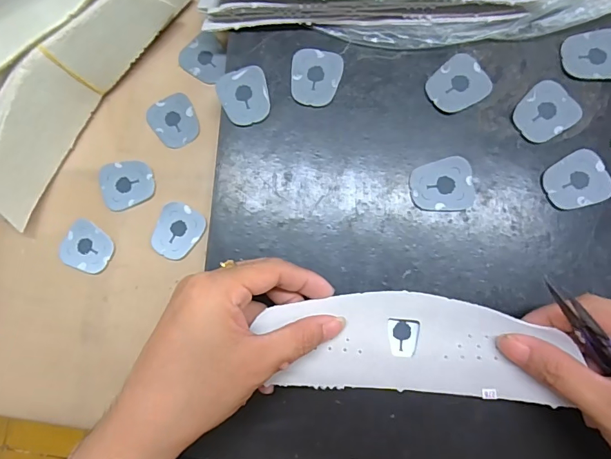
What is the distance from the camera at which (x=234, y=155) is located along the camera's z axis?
0.275 m

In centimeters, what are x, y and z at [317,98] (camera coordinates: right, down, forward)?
(0.8, -8.7, 27.5)

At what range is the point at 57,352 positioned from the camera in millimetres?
286

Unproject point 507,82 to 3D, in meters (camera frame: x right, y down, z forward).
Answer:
(0.132, -0.096, 0.270)

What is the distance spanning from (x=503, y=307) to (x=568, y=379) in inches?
2.16

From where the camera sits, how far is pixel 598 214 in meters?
0.252

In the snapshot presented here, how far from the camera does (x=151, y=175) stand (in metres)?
0.297

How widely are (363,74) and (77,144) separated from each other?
0.703 feet

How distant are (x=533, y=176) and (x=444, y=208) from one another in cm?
6.0

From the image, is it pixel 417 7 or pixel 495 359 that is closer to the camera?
pixel 495 359

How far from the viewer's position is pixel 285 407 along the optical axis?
0.251 meters

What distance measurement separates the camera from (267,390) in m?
0.234

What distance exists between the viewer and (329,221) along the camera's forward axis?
0.267 metres

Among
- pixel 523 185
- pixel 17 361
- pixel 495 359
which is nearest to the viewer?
pixel 495 359

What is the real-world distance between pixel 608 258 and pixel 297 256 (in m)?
0.189

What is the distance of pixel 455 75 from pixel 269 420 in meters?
0.249

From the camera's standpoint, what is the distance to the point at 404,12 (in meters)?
0.267

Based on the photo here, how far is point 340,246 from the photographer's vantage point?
26.4cm

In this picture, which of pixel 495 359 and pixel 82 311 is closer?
pixel 495 359

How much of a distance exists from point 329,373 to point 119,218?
18.2 centimetres

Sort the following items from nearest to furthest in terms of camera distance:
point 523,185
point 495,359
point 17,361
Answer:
point 495,359, point 523,185, point 17,361

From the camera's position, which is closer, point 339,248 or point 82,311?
point 339,248

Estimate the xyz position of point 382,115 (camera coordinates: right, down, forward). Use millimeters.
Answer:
(51, -75, 273)
